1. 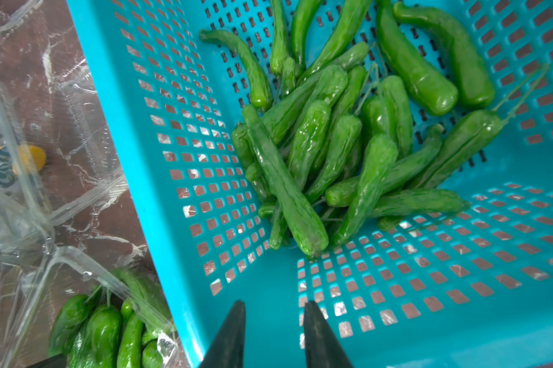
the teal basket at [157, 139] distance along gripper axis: 57 mm
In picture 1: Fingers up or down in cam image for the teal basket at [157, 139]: up
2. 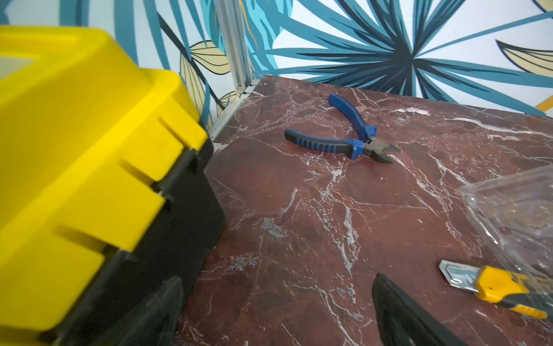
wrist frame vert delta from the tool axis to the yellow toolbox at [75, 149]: up 63 mm
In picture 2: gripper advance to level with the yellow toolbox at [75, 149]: 5 mm
